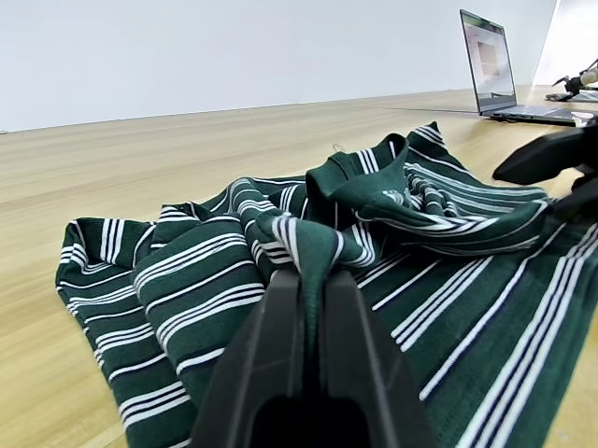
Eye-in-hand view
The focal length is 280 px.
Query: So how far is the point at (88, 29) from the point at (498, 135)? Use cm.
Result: My estimate is 76.6 cm.
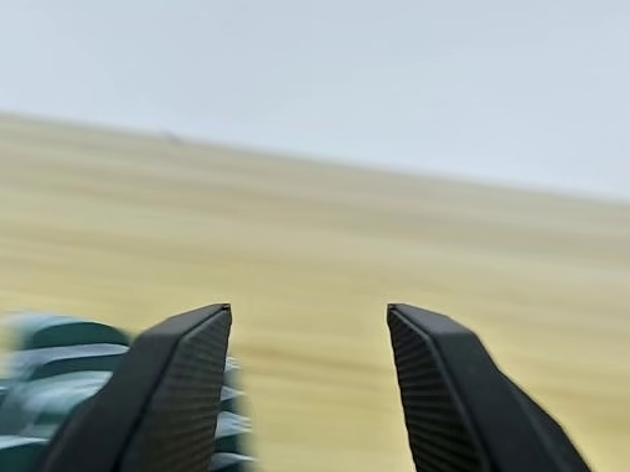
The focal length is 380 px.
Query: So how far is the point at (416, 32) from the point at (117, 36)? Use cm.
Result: My estimate is 36.4 cm.
